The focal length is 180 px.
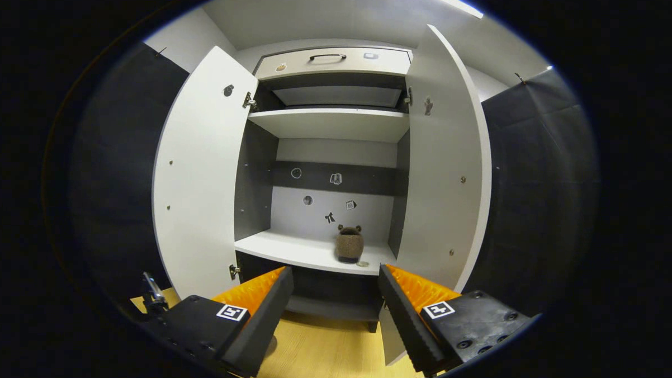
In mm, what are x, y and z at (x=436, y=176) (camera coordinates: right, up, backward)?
(163, 22, -257)

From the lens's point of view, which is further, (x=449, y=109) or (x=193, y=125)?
(x=193, y=125)

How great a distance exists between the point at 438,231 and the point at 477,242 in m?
0.093

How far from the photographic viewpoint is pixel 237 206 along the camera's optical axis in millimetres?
497

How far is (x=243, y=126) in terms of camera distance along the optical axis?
0.463 metres

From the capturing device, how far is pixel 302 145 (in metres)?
0.716

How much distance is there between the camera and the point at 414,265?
0.280 meters

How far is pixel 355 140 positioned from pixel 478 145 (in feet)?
1.897

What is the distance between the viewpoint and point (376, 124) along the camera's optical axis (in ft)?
1.639

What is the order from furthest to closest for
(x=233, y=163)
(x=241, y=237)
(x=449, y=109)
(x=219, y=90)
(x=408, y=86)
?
(x=241, y=237), (x=233, y=163), (x=408, y=86), (x=219, y=90), (x=449, y=109)

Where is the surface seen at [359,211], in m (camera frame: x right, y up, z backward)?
(0.090, -0.097, -0.683)

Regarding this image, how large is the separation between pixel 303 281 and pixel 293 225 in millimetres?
269

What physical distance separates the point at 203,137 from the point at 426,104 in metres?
0.496

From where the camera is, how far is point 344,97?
0.621 m

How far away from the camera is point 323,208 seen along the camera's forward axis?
2.298 ft

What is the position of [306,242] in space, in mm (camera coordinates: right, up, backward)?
(-103, -216, -598)

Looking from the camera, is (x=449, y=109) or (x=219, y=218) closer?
(x=449, y=109)

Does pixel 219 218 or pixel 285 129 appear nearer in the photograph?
pixel 219 218

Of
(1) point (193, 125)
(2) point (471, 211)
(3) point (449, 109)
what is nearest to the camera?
(2) point (471, 211)

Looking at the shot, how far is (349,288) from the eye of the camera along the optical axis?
1.833ft

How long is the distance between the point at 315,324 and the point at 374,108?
989 mm

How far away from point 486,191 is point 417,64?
14.79 inches

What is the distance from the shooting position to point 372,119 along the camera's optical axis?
466 mm
